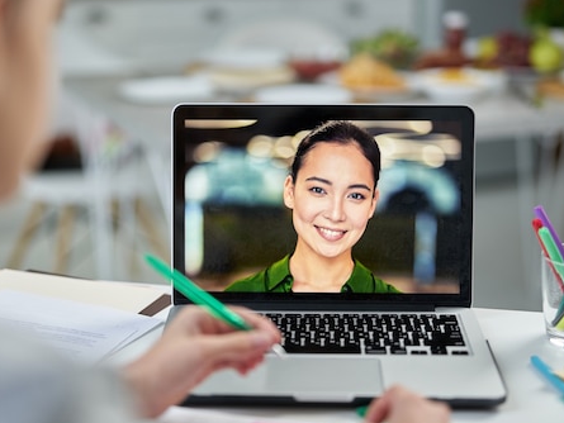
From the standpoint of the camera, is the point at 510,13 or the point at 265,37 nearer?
the point at 265,37

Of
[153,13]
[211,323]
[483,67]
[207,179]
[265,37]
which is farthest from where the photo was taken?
[153,13]

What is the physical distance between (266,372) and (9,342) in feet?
2.09

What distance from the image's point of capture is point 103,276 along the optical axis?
3.34 metres

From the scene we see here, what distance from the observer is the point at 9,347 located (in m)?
0.49

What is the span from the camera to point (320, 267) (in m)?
1.27

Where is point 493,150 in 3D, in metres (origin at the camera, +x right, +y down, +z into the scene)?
(0.85, -0.25, 4.39)

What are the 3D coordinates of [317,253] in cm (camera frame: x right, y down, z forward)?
(4, 5, 127)

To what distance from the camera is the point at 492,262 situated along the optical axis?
360 cm

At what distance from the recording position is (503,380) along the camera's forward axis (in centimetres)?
114

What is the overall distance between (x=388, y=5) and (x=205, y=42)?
0.82 metres

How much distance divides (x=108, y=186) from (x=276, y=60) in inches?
23.0

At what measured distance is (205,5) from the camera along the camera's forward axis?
451 centimetres

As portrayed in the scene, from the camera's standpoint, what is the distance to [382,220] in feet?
4.13

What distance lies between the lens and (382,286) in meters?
1.27

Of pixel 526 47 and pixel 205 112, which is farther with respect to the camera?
pixel 526 47

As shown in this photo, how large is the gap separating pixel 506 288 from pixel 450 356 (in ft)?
7.41

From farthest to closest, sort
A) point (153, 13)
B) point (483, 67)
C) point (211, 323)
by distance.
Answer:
point (153, 13) > point (483, 67) > point (211, 323)

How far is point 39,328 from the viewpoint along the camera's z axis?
4.09ft

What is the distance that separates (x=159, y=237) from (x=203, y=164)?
2390mm

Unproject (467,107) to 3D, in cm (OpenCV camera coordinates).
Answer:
(22, -12, 128)

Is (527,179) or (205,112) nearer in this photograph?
(205,112)
